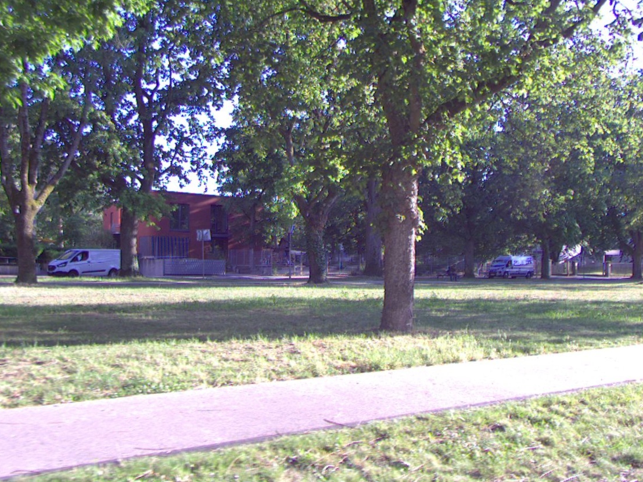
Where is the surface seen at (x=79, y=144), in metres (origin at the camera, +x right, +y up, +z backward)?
(-12.14, 4.66, -27.98)

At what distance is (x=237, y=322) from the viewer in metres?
10.8

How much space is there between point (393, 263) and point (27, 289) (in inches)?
502

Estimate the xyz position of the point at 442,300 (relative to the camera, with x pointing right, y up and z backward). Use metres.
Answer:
(3.59, -1.73, -17.49)

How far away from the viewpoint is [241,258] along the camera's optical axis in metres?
59.1

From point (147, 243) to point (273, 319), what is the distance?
51.3 metres

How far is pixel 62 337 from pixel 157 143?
103 ft

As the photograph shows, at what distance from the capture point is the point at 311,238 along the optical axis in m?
27.2

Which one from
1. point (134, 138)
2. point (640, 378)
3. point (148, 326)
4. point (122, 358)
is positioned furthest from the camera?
point (134, 138)

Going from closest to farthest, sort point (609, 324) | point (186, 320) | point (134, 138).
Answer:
point (186, 320), point (609, 324), point (134, 138)

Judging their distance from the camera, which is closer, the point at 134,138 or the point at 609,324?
the point at 609,324

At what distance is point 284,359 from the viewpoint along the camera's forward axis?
707 cm

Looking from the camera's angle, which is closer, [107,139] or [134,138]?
[107,139]

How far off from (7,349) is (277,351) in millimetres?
3438

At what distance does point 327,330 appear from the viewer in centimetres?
951

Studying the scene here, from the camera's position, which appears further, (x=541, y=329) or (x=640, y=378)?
(x=541, y=329)

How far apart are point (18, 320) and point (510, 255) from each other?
6092 cm

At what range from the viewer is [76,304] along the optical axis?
41.1 feet

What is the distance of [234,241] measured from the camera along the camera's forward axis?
2385 inches

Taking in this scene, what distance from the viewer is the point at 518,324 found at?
11552 mm

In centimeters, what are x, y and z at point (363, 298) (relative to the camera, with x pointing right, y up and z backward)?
(122, -166, -1723)

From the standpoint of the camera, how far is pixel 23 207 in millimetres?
20637

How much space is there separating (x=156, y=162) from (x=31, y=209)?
13210 millimetres
